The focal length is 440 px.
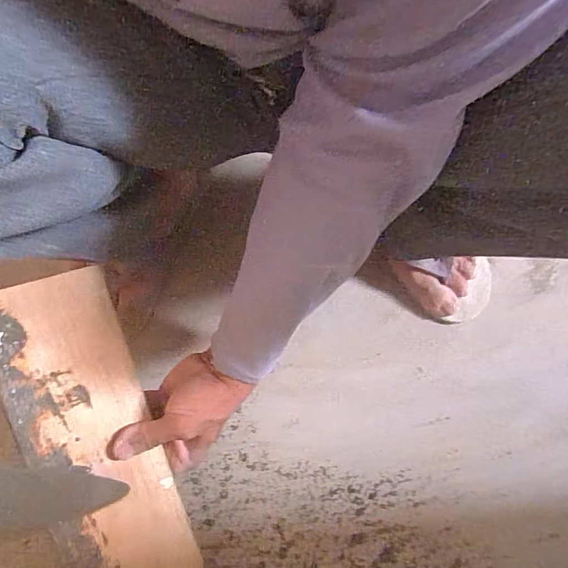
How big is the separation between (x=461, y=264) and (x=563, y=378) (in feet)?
0.545

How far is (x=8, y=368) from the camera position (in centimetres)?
28.1

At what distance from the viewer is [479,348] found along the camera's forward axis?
0.526 metres

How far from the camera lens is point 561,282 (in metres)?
0.564

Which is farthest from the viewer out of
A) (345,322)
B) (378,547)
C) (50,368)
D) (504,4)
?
(345,322)

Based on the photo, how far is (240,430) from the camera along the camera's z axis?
1.470ft

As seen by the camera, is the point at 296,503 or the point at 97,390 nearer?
the point at 97,390

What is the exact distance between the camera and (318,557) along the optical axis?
416 millimetres

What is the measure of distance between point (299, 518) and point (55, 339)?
0.299 m

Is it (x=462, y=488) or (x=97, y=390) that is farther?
(x=462, y=488)

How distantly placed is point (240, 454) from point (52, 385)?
21.8cm

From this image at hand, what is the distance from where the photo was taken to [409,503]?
45.2cm

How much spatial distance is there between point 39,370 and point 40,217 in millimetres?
135

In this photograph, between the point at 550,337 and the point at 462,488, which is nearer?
the point at 462,488

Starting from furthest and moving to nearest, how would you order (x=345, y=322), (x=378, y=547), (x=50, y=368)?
(x=345, y=322), (x=378, y=547), (x=50, y=368)

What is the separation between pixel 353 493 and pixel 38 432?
12.42 inches

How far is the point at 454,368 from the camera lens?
51.6 cm

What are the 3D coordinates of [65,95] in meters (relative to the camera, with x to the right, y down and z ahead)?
(-0.099, -0.084, 0.193)

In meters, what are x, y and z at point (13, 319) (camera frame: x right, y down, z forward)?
(-0.199, 0.026, 0.289)

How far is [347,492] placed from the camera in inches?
17.52

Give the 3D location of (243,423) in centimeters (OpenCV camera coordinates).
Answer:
(-4.5, 15.1, 45.2)

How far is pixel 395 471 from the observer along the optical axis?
46.3cm

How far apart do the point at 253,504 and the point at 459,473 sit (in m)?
0.218
